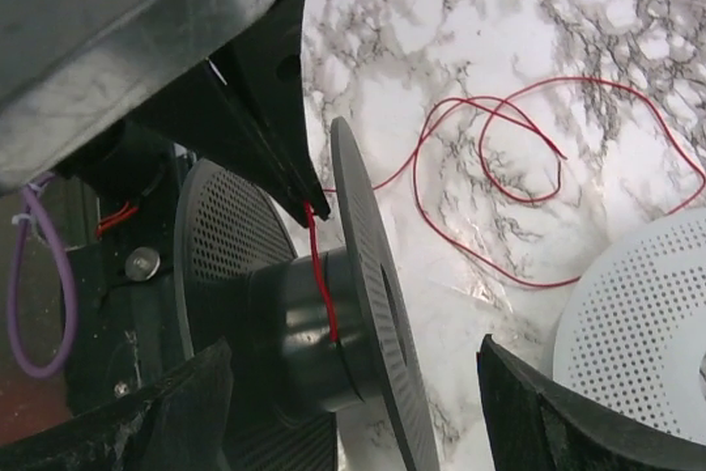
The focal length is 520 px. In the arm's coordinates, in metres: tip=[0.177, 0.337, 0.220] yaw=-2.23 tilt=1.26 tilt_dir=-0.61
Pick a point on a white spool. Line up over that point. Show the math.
White spool: at (692, 287)
Going straight down, the gripper lands at: (366, 372)
Gap right in the image ≈ 0.157 m
Gap up in the image ≈ 0.063 m
Image right, in the arm's axes = (cos(yaw), sin(yaw)) = (cos(-2.23), sin(-2.23)) = (-0.612, -0.790)
Image up, in the arm's axes = (-sin(yaw), cos(yaw)) = (0.790, -0.612)
Move = gap right × image right + gap up × image up = 0.157 × (-0.612, -0.790) + 0.063 × (0.790, -0.612) = (-0.046, -0.163) m
Target = tip + move = (0.177, 0.337) + (-0.046, -0.163) = (0.131, 0.174) m
Distance to move = √((-0.046)² + (-0.163)²) = 0.169 m
Already lined up (within 0.02 m)? 0.169 ≥ 0.02, so no
